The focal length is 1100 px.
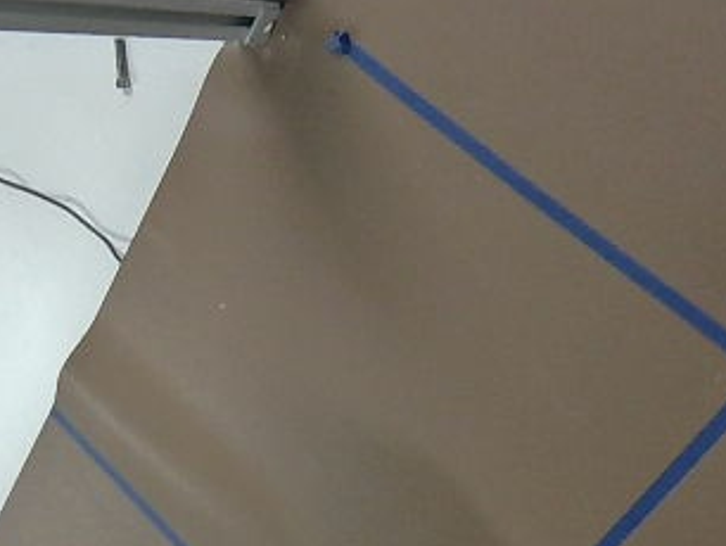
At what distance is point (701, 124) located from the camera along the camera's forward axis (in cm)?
60.9

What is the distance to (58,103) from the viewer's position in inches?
39.05

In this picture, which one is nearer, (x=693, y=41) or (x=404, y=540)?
(x=693, y=41)

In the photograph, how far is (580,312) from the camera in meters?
0.66

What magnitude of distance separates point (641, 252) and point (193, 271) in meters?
0.33

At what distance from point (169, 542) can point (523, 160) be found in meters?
0.42

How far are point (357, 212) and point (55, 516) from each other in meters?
0.41

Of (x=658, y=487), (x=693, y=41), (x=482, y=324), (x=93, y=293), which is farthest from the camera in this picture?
(x=93, y=293)

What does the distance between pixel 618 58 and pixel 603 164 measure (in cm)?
5.8

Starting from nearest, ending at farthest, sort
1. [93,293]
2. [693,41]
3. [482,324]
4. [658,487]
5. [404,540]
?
[693,41]
[658,487]
[482,324]
[404,540]
[93,293]

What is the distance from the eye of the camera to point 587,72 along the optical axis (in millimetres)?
636

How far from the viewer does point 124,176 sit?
37.81 inches

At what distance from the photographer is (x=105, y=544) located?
895 mm

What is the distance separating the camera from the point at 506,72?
2.165 feet

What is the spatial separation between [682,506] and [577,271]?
0.15 meters

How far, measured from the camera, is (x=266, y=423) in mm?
789

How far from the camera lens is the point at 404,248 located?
711 millimetres

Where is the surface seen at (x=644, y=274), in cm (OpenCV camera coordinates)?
(15.8, 0.1, 63.5)

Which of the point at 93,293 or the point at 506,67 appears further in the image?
the point at 93,293

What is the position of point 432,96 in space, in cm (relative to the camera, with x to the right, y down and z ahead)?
(4.2, -10.8, 68.6)

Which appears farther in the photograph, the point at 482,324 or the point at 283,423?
the point at 283,423

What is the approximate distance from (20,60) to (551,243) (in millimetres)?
580

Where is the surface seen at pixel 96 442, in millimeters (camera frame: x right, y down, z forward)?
(-219, 139, 883)
